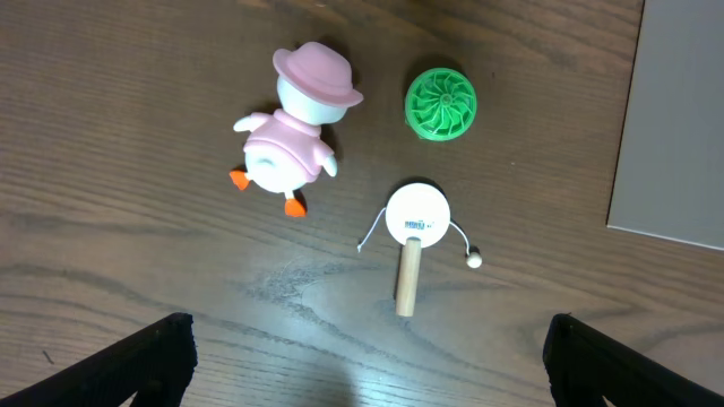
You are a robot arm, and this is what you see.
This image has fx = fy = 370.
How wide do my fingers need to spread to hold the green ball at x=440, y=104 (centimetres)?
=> 5.2 centimetres
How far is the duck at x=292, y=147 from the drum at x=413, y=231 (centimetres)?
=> 11.0 centimetres
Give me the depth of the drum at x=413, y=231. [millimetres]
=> 281 millimetres
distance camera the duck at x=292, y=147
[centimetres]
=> 24.4 centimetres
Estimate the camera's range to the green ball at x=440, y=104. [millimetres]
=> 256 millimetres
